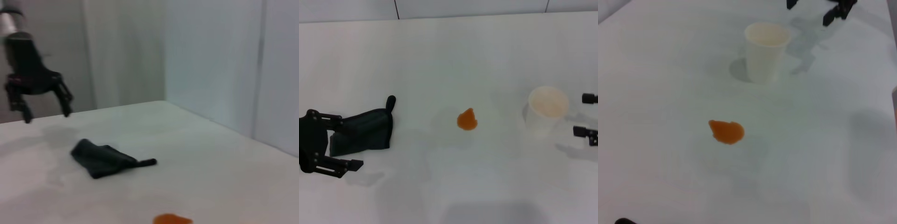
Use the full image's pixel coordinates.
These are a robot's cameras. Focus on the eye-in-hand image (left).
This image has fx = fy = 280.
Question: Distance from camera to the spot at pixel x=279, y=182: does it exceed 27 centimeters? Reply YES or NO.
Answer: YES

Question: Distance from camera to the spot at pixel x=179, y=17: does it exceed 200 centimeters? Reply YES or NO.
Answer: NO

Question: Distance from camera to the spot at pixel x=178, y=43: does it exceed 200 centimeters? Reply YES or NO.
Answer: NO

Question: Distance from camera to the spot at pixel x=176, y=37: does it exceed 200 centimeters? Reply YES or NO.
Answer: NO

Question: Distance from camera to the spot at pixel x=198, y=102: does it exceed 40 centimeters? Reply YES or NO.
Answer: YES

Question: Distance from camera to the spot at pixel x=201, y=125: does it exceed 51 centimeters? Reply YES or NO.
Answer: YES

